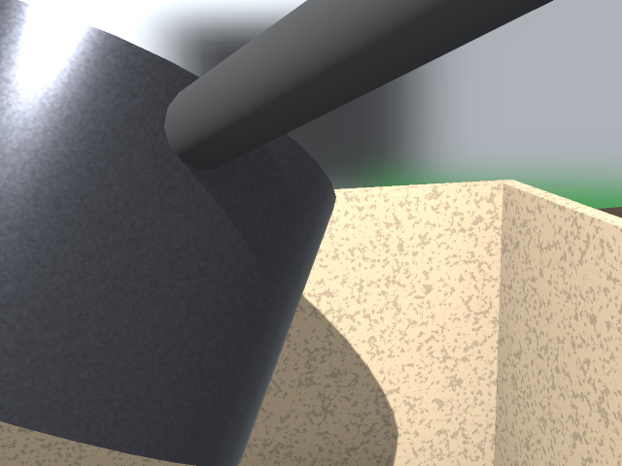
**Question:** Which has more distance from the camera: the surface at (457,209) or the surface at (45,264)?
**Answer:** The surface at (457,209)

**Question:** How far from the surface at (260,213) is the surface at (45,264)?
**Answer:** 2.4 inches

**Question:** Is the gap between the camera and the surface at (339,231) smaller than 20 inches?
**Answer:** Yes

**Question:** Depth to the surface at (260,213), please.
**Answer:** 7.7 inches

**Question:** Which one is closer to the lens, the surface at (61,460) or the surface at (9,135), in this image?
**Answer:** The surface at (9,135)

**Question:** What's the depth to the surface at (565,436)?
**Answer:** 12.1 inches

